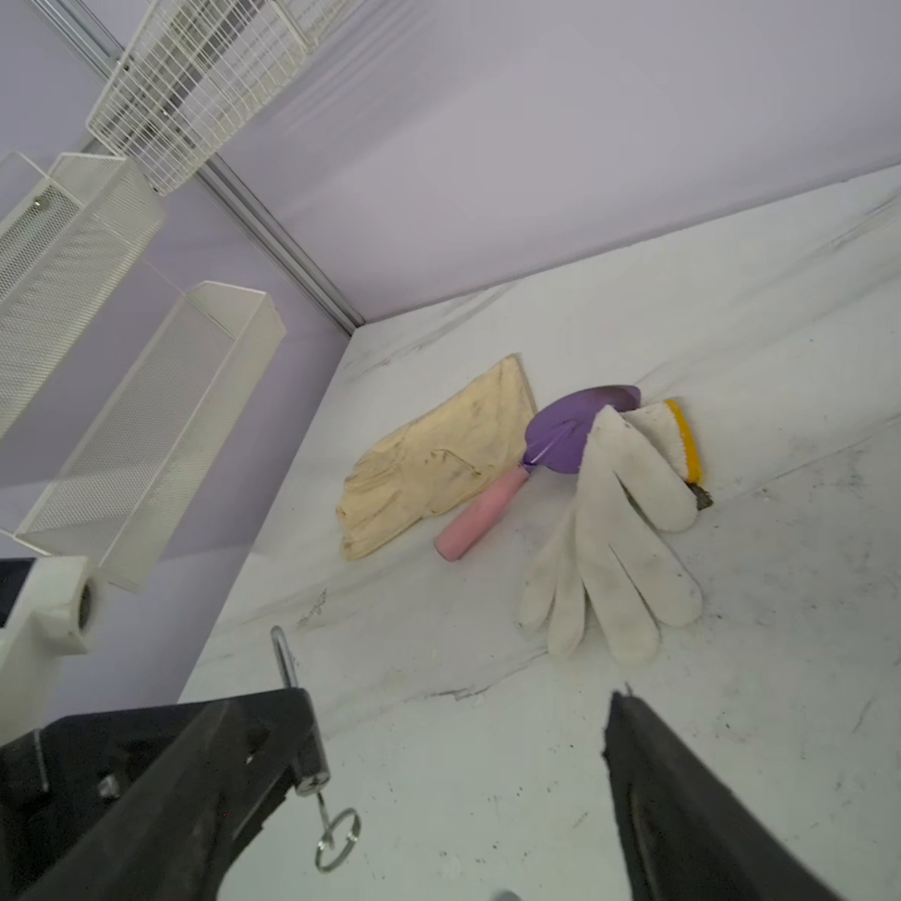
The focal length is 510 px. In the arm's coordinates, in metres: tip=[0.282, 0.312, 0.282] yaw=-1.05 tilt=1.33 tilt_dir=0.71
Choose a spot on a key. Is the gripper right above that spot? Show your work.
Key: at (313, 772)
Spot straight below the gripper: (754, 882)
Error right in the picture ≈ -0.092 m
Error up in the picture ≈ 0.020 m
Picture right, in the arm's axes = (cos(yaw), sin(yaw)) = (cos(-1.05), sin(-1.05)) = (0.498, -0.867)
Picture up, in the arm's axes = (-sin(yaw), cos(yaw)) = (0.867, 0.498)
Move = error right × picture right + error up × picture up = -0.092 × (0.498, -0.867) + 0.020 × (0.867, 0.498) = (-0.028, 0.090) m
Goal = tip + move = (0.282, 0.312) + (-0.028, 0.090) = (0.254, 0.402) m
Distance to move = √((-0.028)² + 0.090²) = 0.094 m
Lined up (within 0.02 m)? 0.094 ≥ 0.02, so no
